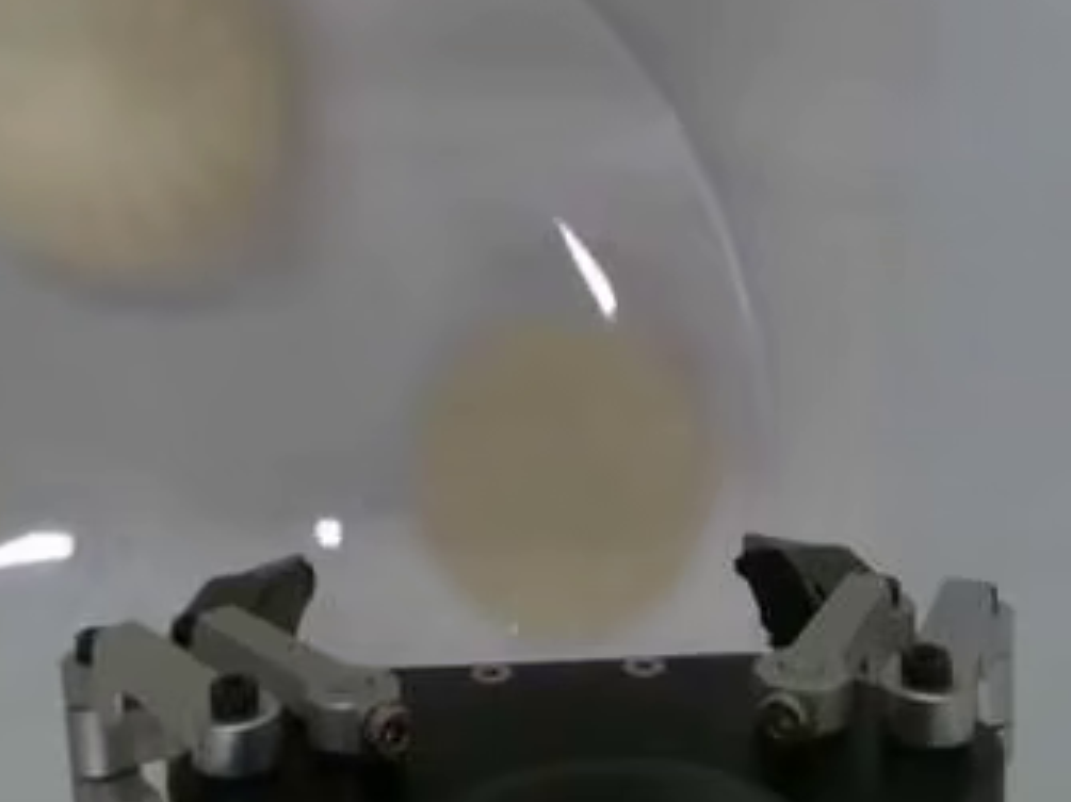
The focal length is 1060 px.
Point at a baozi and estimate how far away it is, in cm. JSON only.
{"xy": [557, 471], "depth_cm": 29.4}
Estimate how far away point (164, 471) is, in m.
0.261
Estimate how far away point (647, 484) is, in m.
0.302
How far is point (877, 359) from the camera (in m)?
0.332
